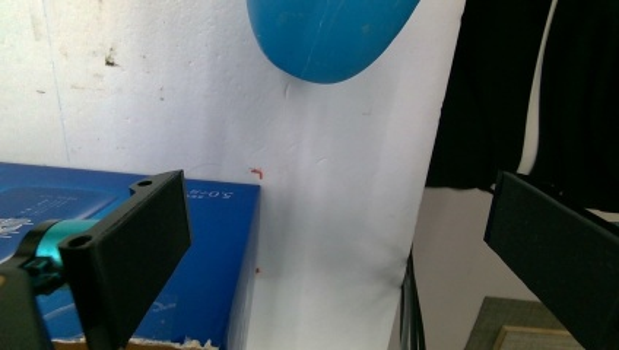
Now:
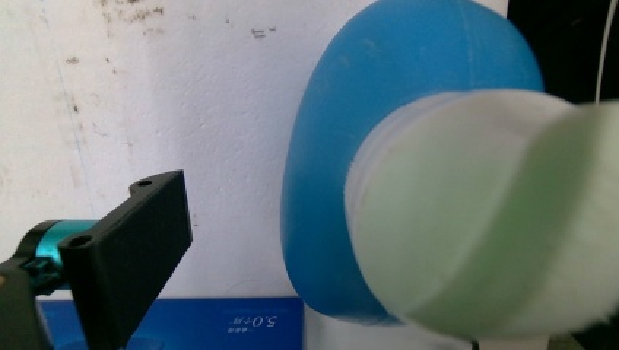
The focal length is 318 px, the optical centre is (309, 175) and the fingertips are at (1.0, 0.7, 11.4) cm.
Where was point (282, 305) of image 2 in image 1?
[239, 187]
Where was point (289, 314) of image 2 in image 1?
[245, 193]
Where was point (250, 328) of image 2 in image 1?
[206, 197]
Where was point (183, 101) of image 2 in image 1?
out of view
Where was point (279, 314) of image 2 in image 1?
[235, 191]
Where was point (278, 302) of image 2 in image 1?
[235, 185]
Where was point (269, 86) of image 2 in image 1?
out of view
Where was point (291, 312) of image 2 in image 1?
[247, 192]
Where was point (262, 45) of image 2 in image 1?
out of view
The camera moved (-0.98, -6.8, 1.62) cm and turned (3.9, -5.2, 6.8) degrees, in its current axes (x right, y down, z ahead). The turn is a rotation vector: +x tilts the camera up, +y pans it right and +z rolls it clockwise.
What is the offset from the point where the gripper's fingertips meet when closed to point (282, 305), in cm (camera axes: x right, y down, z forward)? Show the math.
Same point in image 1: (239, 187)
Lens distortion: small
Without the rotation = (239, 187) rotated by (-3.9, 5.2, -6.8) degrees = (272, 215)
Parallax in y = 215 - 305 = -90 px
Pixels from centre = 215 - 175 = 40 px
Depth = (focal length * move down - pixels from centre * move ahead) / parallax = (318 * (-6.8) - 40 * 1.62) / (-90) = (-2162.4 - 64.8) / (-90) = -2227.2 / (-90) = 24.7 cm
Right of the camera = (x - centre x) * depth / focal length = (282 - 309) * 24.7 / 318 = -2.1 cm
Down from the camera = (y - centre y) * depth / focal length = (305 - 175) * 24.7 / 318 = 10.1 cm
From the fingertips = (right, down, depth) - fingertips = (-2.1, 10.1, 24.7) - (1.0, 0.7, 11.4) = (-3.1, 9.4, 13.3) cm
Between the fingers? no
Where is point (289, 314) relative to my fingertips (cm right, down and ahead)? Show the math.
Same point in image 1: (245, 193)
Lens distortion: small
Without the rotation = (245, 193) rotated by (-3.9, 5.2, -6.8) degrees = (278, 220)
Parallax in y = 220 - 314 = -94 px
Pixels from centre = 220 - 175 = 45 px
Depth = (focal length * move down - pixels from centre * move ahead) / parallax = (318 * (-6.8) - 45 * 1.62) / (-94) = (-2162.4 - 72.9) / (-94) = -2235.3 / (-94) = 23.8 cm
Right of the camera = (x - centre x) * depth / focal length = (289 - 309) * 23.8 / 318 = -1.5 cm
Down from the camera = (y - centre y) * depth / focal length = (314 - 175) * 23.8 / 318 = 10.4 cm
From the fingertips = (right, down, depth) - fingertips = (-1.5, 10.4, 23.8) - (1.0, 0.7, 11.4) = (-2.5, 9.7, 12.4) cm
Between the fingers? no
